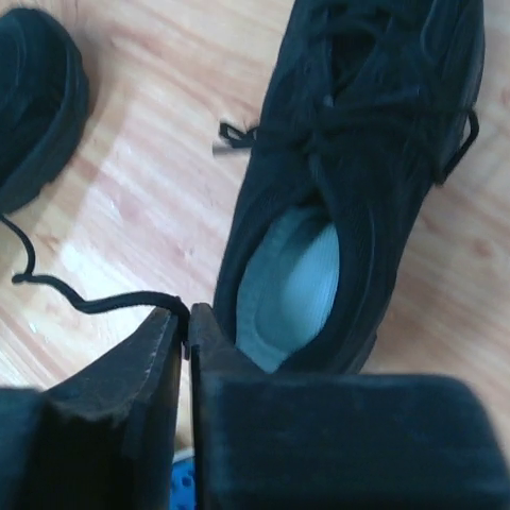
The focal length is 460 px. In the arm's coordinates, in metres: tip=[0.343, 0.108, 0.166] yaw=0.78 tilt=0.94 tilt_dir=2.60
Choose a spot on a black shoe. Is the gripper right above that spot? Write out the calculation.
Black shoe: pixel (356, 142)
Spot straight below the gripper: (236, 294)
Error right in the image ≈ 0.053 m
Error up in the image ≈ 0.062 m
Image right, in the arm's axes = (cos(yaw), sin(yaw)) = (cos(0.78), sin(0.78)) = (0.711, 0.703)
Image up, in the arm's axes = (-sin(yaw), cos(yaw)) = (-0.703, 0.711)
Move = error right × image right + error up × image up = 0.053 × (0.711, 0.703) + 0.062 × (-0.703, 0.711) = (-0.006, 0.081) m
Goal = tip + move = (0.343, 0.108) + (-0.006, 0.081) = (0.337, 0.189) m
Distance to move = √((-0.006)² + 0.081²) = 0.081 m
Lined up (within 0.02 m)? 0.081 ≥ 0.02, so no
